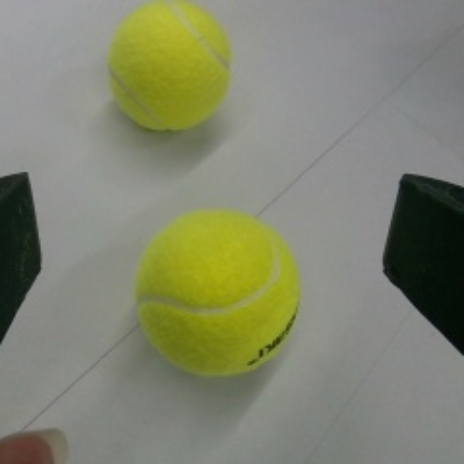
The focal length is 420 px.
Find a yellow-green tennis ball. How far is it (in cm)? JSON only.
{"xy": [169, 53], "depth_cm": 19.9}
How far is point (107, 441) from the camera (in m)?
0.168
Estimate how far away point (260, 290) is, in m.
0.144
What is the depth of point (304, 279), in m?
0.217
